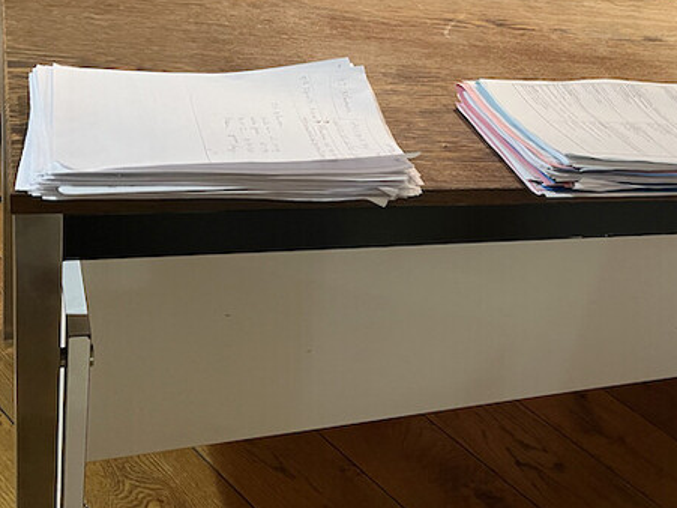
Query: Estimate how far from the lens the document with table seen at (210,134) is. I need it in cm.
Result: approximately 118.0 cm
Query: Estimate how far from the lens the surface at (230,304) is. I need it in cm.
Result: approximately 126.6 cm
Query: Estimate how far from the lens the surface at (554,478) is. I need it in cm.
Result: approximately 164.8 cm
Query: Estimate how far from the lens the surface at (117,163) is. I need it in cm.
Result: approximately 112.8 cm
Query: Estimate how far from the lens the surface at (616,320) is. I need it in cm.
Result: approximately 143.6 cm
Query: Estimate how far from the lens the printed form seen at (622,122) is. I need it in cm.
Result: approximately 132.2 cm
